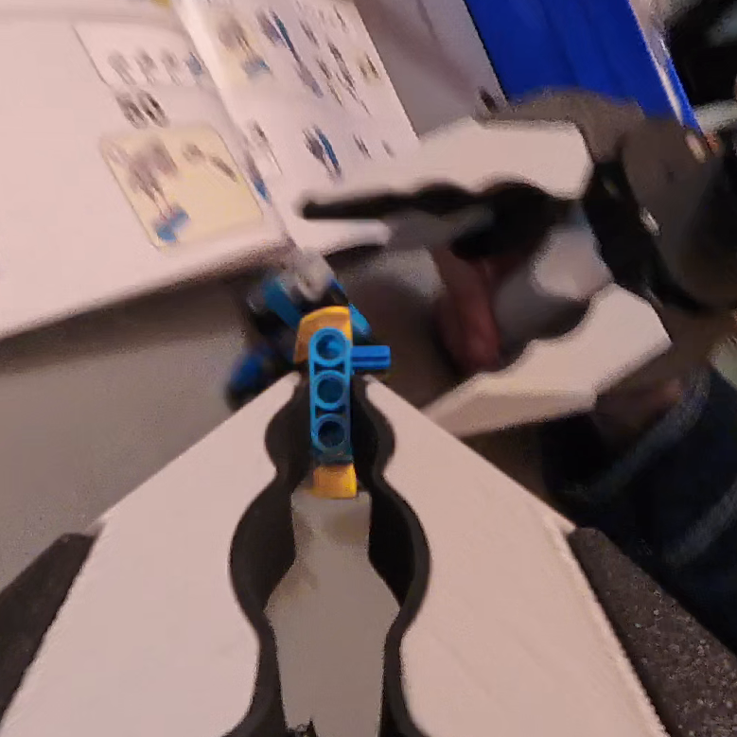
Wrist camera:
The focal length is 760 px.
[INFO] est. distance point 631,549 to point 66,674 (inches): 13
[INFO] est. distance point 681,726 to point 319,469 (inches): 4
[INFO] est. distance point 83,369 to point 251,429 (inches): 3
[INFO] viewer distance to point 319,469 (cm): 15
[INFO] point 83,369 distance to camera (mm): 179
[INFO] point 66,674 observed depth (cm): 7
